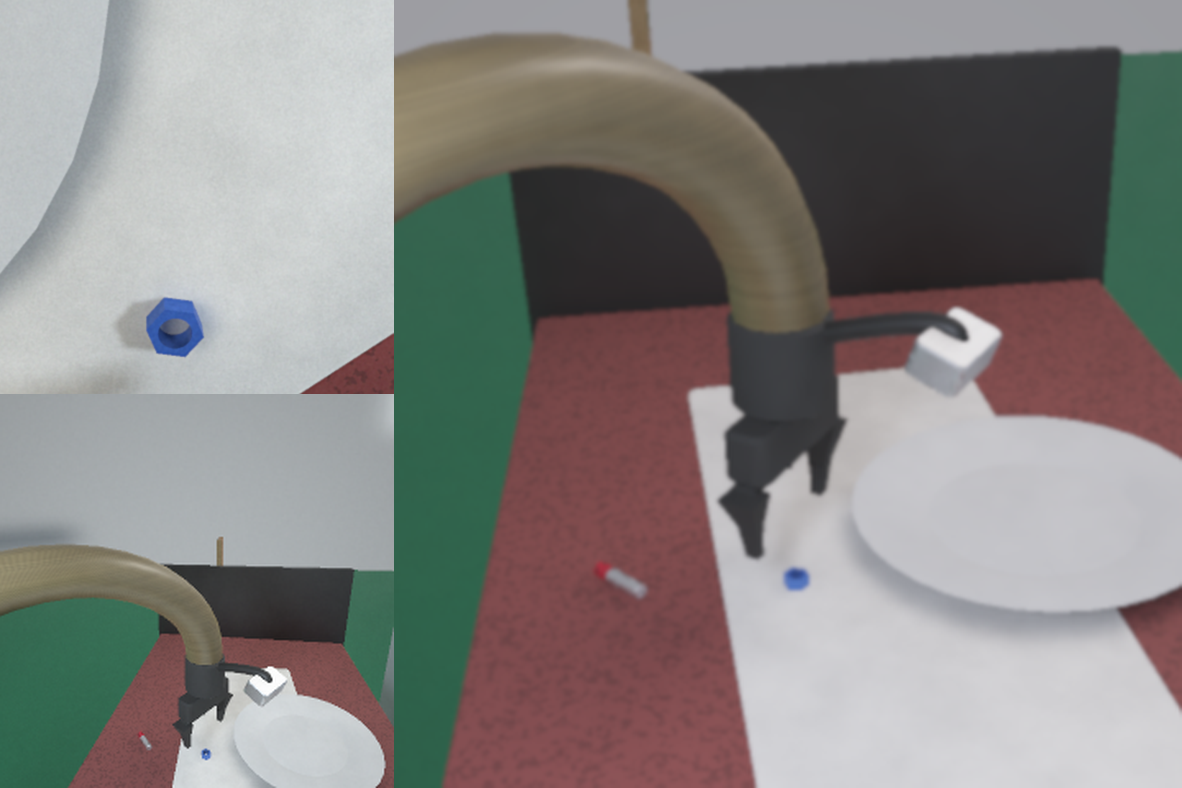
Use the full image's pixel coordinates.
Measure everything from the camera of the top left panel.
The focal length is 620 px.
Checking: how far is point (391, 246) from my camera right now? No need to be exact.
8 inches
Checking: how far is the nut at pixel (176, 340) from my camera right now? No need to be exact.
8 inches
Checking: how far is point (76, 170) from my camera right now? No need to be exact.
7 inches
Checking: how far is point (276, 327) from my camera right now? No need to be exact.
8 inches
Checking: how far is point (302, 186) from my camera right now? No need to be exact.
8 inches
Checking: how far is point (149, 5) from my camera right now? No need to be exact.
7 inches
